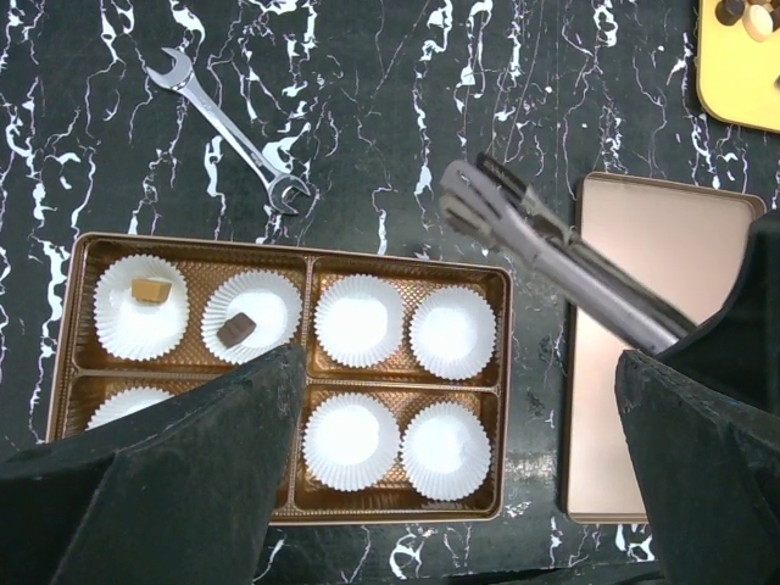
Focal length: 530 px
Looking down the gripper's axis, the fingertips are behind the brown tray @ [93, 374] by 4.4 inches.
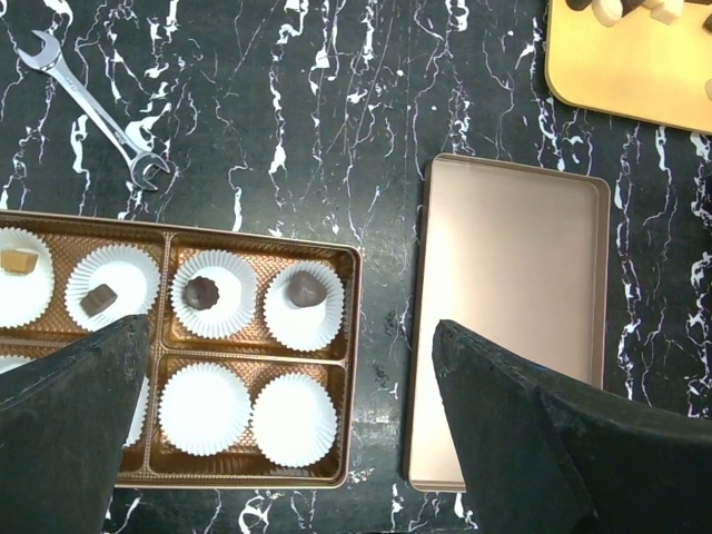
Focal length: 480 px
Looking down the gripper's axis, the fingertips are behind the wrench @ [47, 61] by 12.8 inches.
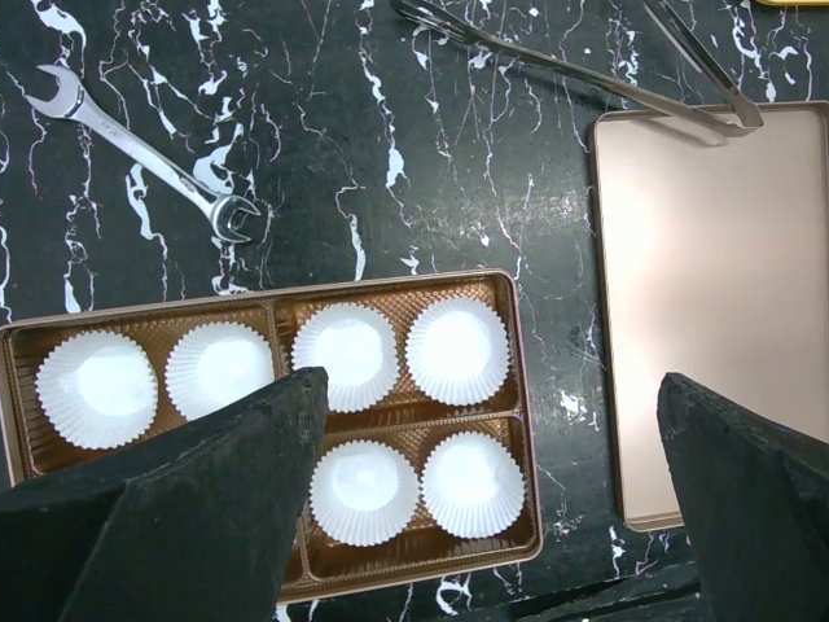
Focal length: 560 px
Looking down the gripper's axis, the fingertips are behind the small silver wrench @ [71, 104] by 10.5 inches.
